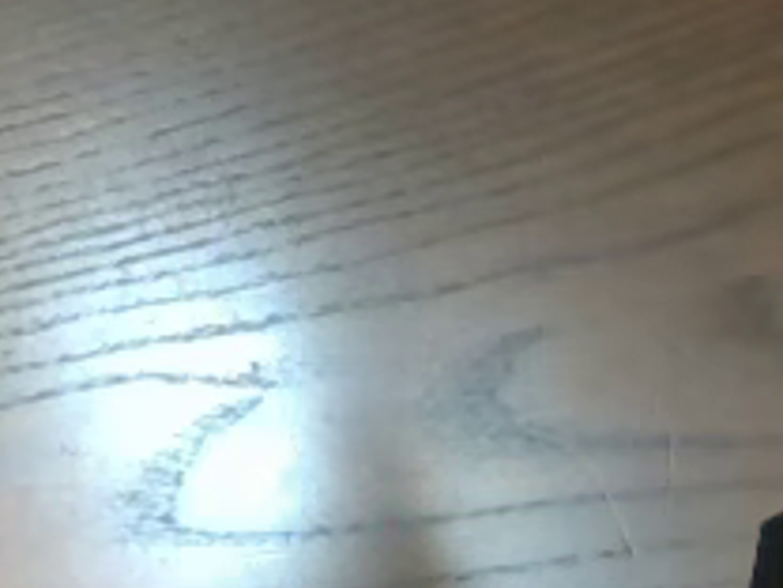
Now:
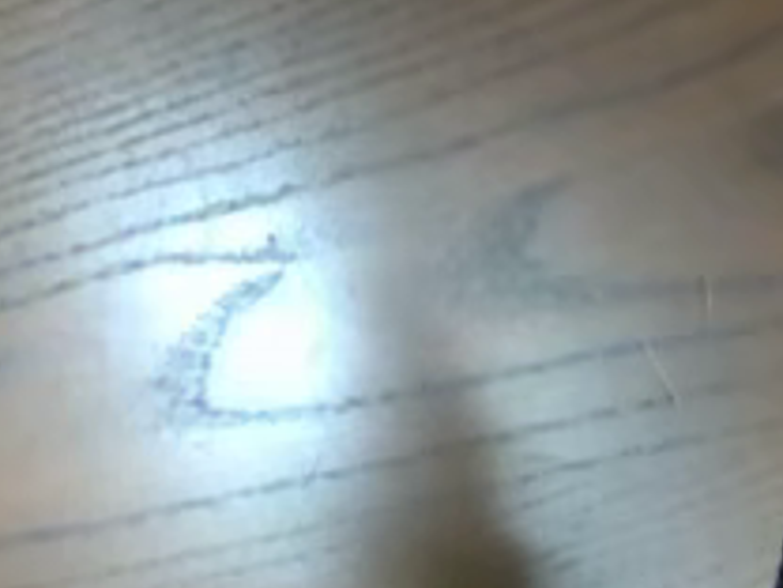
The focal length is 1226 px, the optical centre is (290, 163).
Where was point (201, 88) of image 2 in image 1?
[200, 215]
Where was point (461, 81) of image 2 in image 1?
[450, 228]
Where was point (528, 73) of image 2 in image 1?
[516, 227]
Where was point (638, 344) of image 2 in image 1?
[601, 495]
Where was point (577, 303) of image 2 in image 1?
[546, 450]
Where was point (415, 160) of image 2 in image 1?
[401, 300]
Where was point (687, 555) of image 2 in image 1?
out of view
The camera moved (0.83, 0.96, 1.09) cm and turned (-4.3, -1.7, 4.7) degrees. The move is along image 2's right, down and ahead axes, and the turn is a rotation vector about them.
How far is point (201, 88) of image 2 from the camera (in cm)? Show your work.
Match in image 1: (200, 215)
Lens distortion: small
Without the rotation = (200, 215) rotated by (4.3, 1.7, -4.7) degrees = (237, 129)
Disparity in y = 129 - 88 = 41 px
Pixels from centre = 129 - 163 = -34 px
Depth = (focal length * move down - pixels from centre * move ahead) / disparity = (1226 * 0.96 - (-34) * 1.09) / 41 = (1176.96 - (-37.06)) / 41 = 1214.02 / 41 = 29.6 cm
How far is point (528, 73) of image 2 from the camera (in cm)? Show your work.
Match in image 1: (516, 227)
Lens distortion: small
Without the rotation = (516, 227) rotated by (4.3, 1.7, -4.7) degrees = (554, 115)
Disparity in y = 115 - 73 = 42 px
Pixels from centre = 115 - 163 = -48 px
Depth = (focal length * move down - pixels from centre * move ahead) / disparity = (1226 * 0.96 - (-48) * 1.09) / 42 = (1176.96 - (-52.32)) / 42 = 1229.28 / 42 = 29.3 cm
